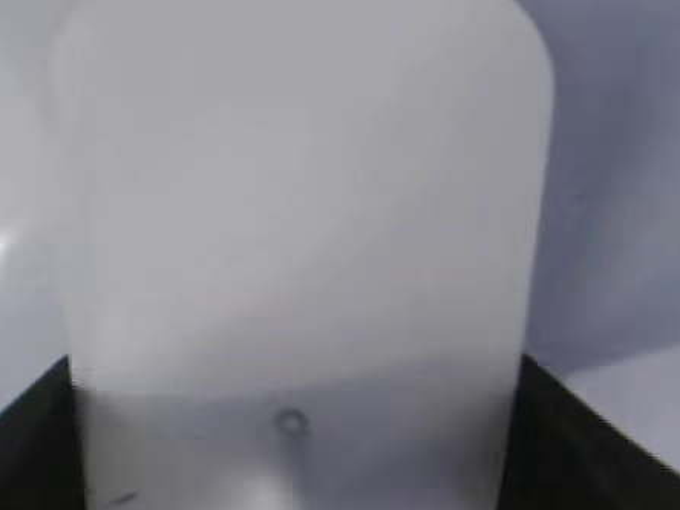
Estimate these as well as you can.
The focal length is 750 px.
Q: Less than 250mm from the camera: is that where the surface at [645, 383] is? Yes or no?
A: yes
Q: What is the direct line distance between the eraser at [300, 176] and the surface at [167, 170]?
A: 16mm
Q: Which one is less deep in the scene, the eraser at [300, 176] or the surface at [599, 398]?
A: the eraser at [300, 176]
Q: Could you estimate how far the surface at [115, 29] is from the camera?
A: 85mm
Q: Tell me the distance from the viewpoint to the surface at [386, 11].
A: 87mm
Q: Work out how far the surface at [478, 6] is from the camera's viewpoint.
A: 87mm
Q: Are the camera and the surface at [167, 170] separated by more than 200mm? Yes or no?
A: no
Q: Range to the surface at [233, 230]?
A: 93mm
